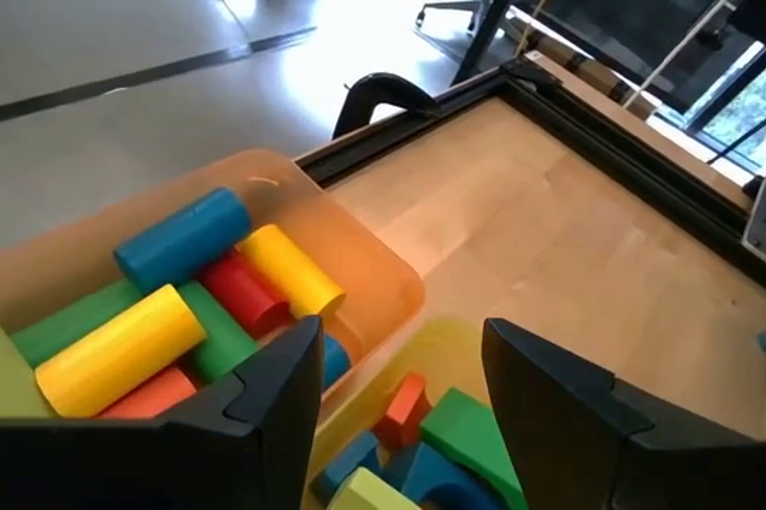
Q: If the image is revealed gradually from the bottom up, which of the blue cylinder at pixel (162,257) or the yellow cylinder at pixel (85,377) appears first?
A: The yellow cylinder
Q: If this photo were flipped top-to-bottom, would the yellow cylinder at pixel (85,377) appear to the left or right of the red arch block at pixel (395,429)?
A: Left
Q: Would the right arm have the shorter reach to the blue cylinder at pixel (162,257), if arms stood at the photo's left and right edges?
A: No
Q: If the photo were a map with north at the top, would the red arch block at pixel (395,429) be south of the blue cylinder at pixel (162,257)?
A: Yes
Q: To swap the blue cylinder at pixel (162,257) and the red arch block at pixel (395,429), which way should someone at the camera slide the blue cylinder at pixel (162,257), right or left?
A: Right
Q: Which side edge of the image, left or right, would the yellow cylinder at pixel (85,377) reach first if pushed sideways along the shortest route out?
A: Left
